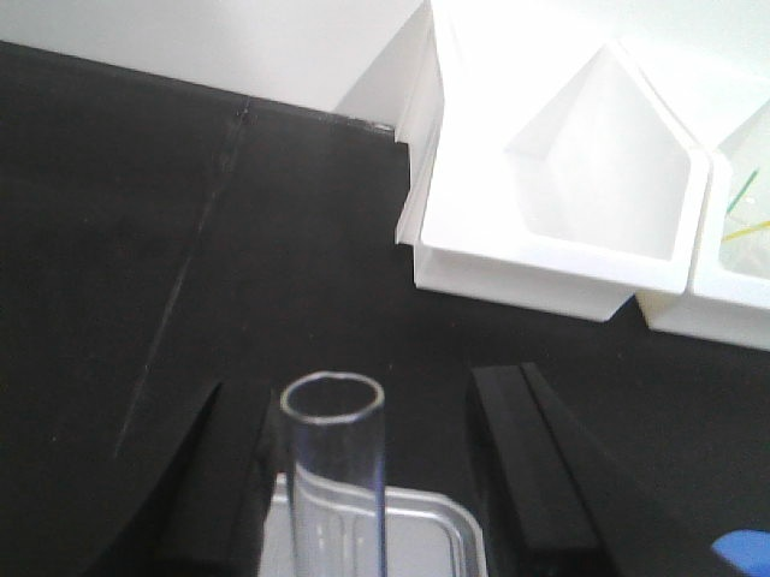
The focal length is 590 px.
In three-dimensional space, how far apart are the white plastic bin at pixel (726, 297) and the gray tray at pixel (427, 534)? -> 22.3 centimetres
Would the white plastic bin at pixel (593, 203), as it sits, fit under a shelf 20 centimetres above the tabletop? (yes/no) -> yes
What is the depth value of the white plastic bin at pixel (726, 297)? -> 34.3 centimetres
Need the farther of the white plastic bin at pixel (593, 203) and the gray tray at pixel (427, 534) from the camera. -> the white plastic bin
